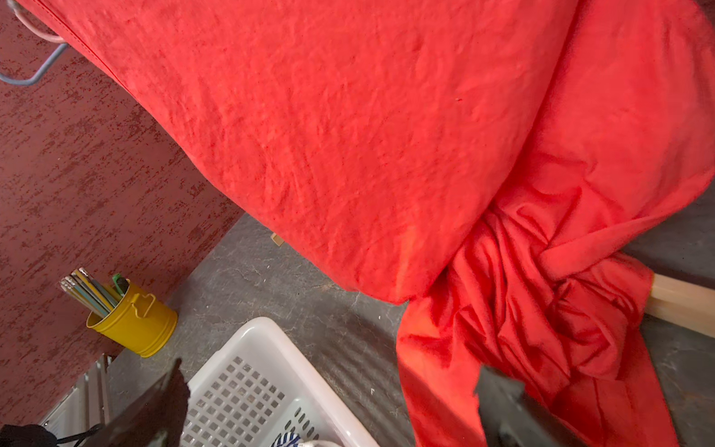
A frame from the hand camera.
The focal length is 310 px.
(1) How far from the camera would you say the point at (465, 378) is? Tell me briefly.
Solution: Estimated at 251 mm.
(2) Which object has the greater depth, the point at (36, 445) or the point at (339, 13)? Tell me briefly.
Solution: The point at (36, 445), I'd say.
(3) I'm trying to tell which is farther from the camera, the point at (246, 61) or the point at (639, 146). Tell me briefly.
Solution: The point at (639, 146), by depth.
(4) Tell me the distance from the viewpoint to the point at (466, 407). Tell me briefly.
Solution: I'd estimate 252 mm.
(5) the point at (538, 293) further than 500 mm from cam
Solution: No
